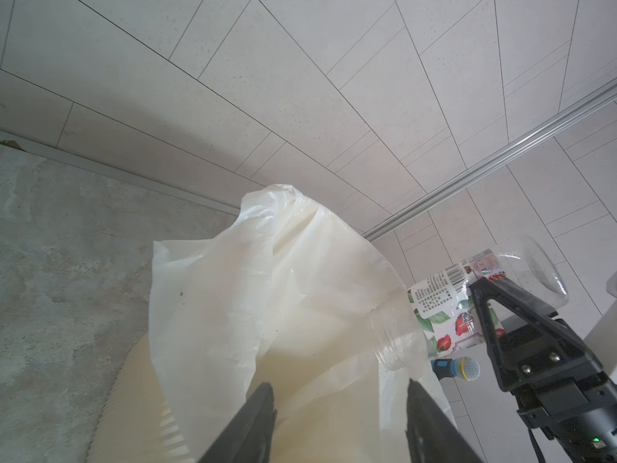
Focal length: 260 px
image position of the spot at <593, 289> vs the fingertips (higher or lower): Higher
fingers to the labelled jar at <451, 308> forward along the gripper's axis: 0.14 m
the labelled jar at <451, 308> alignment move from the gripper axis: Right 0.11 m and down 0.08 m
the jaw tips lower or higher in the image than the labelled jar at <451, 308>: Lower
